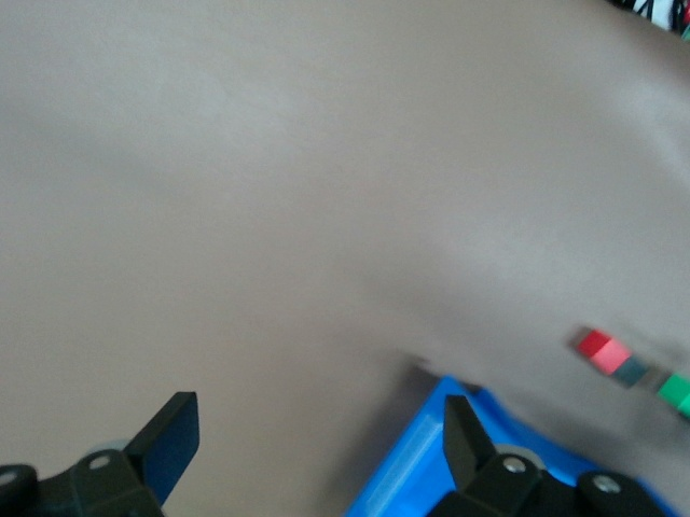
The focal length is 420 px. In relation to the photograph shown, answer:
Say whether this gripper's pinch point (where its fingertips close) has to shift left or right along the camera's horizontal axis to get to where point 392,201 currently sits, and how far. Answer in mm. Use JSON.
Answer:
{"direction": "right", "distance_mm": 61}

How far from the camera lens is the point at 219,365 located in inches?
20.19

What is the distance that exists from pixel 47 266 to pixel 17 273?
0.036 metres

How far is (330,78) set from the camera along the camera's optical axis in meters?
0.449

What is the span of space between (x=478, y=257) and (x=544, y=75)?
0.215 metres

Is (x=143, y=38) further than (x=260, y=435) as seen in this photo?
No

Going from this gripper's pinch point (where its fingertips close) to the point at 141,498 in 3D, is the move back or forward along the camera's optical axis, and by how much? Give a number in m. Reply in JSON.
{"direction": "back", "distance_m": 0.078}

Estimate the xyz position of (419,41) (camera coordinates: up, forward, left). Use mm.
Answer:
(239, 446, -77)

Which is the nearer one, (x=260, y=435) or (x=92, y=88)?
(x=92, y=88)

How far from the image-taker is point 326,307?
1.652 ft

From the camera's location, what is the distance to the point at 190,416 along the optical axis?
14.5 cm

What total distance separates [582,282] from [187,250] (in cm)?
47.7

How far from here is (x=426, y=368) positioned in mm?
525

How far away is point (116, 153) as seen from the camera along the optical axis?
457mm

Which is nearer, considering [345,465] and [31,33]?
[31,33]

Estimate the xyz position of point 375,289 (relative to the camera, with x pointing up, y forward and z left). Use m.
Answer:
(-0.031, 0.501, -0.033)

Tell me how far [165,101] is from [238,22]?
0.377 feet

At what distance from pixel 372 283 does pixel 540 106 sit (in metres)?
0.277

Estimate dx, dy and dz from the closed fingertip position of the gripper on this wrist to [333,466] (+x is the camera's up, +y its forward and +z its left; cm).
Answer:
(-20.7, 38.4, 0.9)

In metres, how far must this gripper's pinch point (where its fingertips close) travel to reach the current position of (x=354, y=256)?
0.336

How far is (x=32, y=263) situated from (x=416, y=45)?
49.8 centimetres

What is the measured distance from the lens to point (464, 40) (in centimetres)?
44.8

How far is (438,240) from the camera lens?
1.613ft

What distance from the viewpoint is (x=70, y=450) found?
0.529m

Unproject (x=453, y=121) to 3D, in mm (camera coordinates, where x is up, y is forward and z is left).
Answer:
(158, 464, -117)
